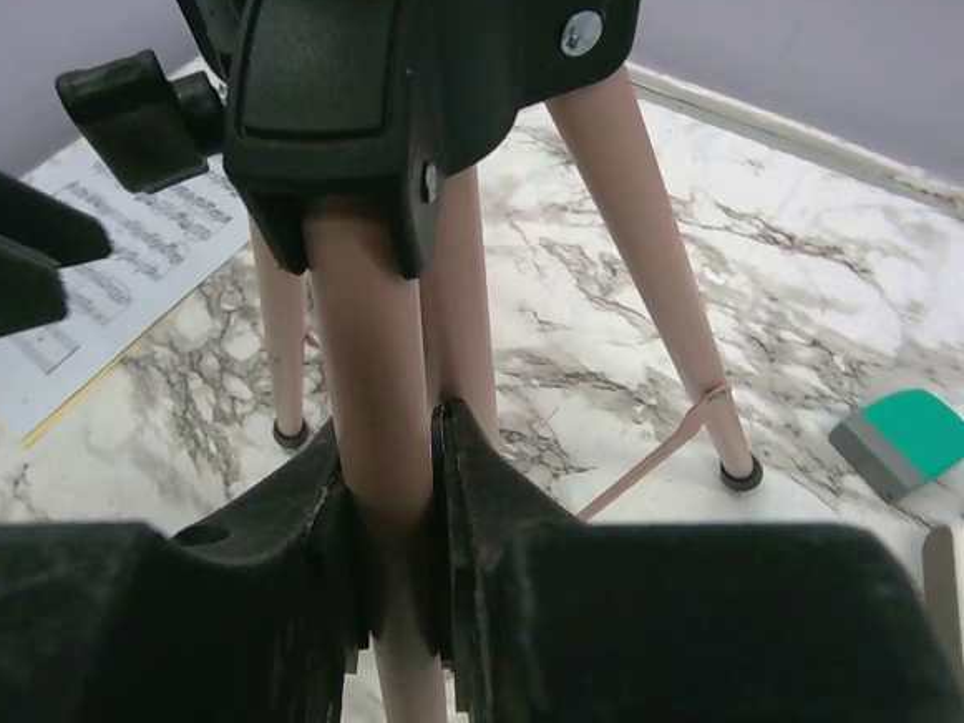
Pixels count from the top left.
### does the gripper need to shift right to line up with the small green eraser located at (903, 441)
yes

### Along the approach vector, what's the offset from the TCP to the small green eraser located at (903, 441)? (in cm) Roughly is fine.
8 centimetres in the pointing direction.

